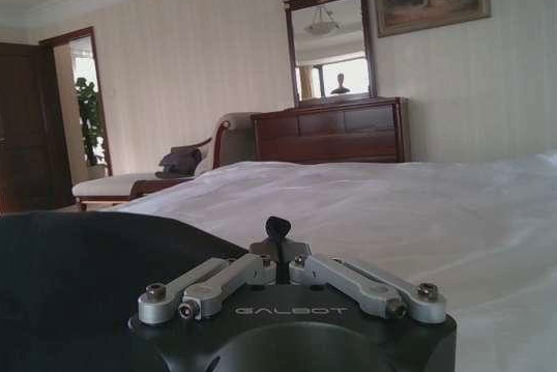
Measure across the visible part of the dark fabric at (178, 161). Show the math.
True size ≈ 36.9 cm
Edges: (160, 161), (199, 161)
Size in the image = 199 - 160 = 39 px
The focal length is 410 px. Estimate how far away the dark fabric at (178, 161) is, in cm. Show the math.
Distance from the camera = focal length · true size / size in the image = 410 · 36.9 / 39 = 387.9 cm
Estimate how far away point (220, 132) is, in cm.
315.3
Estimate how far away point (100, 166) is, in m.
5.284
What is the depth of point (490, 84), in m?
2.971
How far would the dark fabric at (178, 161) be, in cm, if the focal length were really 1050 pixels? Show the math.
Distance from the camera = focal length · true size / size in the image = 1050 · 36.9 / 39 = 993.5 cm
